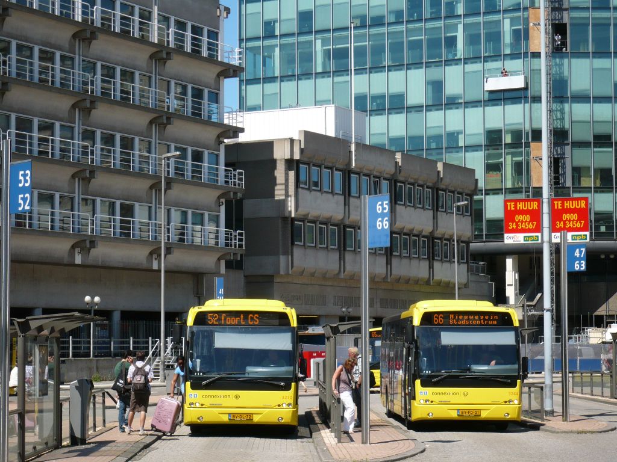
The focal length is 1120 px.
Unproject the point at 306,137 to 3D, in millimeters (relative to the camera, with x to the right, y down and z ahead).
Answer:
(-85, -5265, 62938)

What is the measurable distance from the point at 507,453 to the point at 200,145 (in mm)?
42724

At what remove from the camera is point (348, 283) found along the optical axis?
69.1 m

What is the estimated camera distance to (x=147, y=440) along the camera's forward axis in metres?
22.1

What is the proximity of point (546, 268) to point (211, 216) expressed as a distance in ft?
113

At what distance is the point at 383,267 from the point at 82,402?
49.9m

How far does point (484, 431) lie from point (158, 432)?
7.28 meters

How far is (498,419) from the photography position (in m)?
24.0

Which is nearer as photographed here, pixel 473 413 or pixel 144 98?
pixel 473 413

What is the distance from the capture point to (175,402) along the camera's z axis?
2342 cm

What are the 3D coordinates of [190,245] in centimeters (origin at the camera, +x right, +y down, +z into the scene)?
(-607, 76, 5741)

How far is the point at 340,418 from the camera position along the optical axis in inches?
862

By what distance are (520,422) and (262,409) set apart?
7.06 metres

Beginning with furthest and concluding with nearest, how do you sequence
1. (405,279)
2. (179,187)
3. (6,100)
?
(405,279), (179,187), (6,100)

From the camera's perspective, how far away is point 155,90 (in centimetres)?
5750

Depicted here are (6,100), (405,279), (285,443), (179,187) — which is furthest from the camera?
(405,279)

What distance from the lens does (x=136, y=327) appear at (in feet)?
184

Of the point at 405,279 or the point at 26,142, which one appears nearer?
the point at 26,142

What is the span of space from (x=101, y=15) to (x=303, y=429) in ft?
110

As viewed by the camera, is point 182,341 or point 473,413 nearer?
point 473,413

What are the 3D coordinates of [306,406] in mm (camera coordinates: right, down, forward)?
(-67, 5591, 35656)

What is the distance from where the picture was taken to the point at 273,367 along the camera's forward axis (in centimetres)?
2353

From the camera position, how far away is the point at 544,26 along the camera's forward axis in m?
29.9
